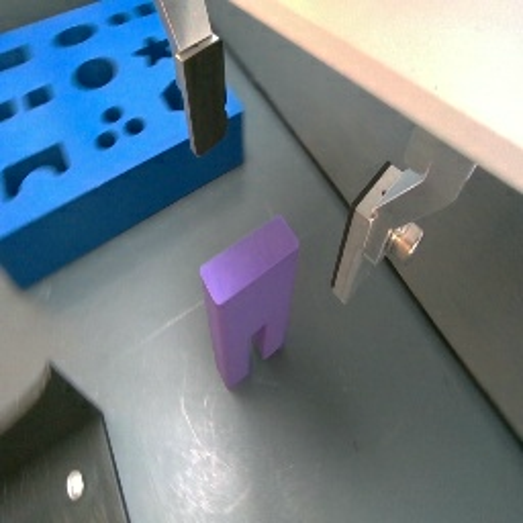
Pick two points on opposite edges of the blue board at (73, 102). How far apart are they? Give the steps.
Real size: about 23.0 cm
Edge pixels: (29, 26), (141, 219)
Apparent size = sqrt((141 - 29)^2 + (219 - 26)^2) = 223 px
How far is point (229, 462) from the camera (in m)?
0.22
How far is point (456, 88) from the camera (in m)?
0.06
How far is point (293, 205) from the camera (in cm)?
31.7
